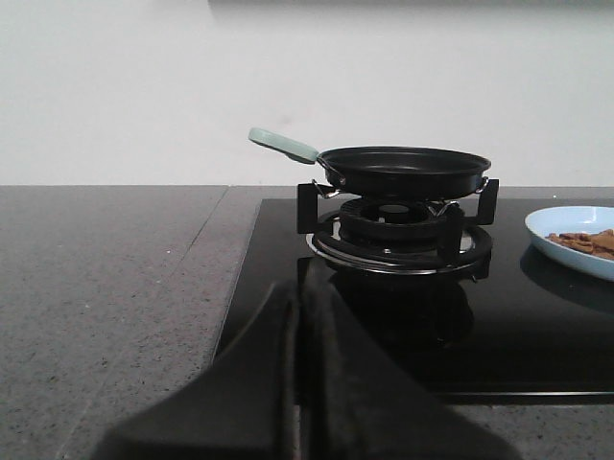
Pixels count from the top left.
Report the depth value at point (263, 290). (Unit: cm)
It's 37.9cm away.
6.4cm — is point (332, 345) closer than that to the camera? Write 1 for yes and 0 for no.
0
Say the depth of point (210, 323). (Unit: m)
Around 0.334m.
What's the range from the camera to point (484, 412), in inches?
Close to 9.7in.
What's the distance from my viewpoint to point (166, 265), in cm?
Its depth is about 43.6cm.
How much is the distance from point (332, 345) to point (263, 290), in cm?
My estimate is 29.7cm.
